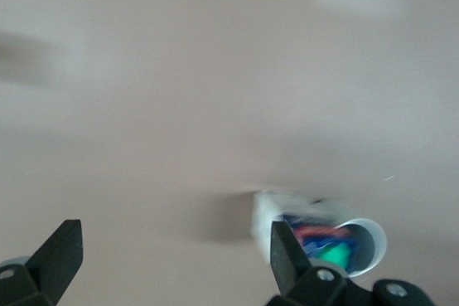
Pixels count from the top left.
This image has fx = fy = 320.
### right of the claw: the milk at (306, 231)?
Yes

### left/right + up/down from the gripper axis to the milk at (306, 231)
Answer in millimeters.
161 millimetres to the right and 118 millimetres down

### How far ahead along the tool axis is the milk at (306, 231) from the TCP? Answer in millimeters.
Around 268 millimetres

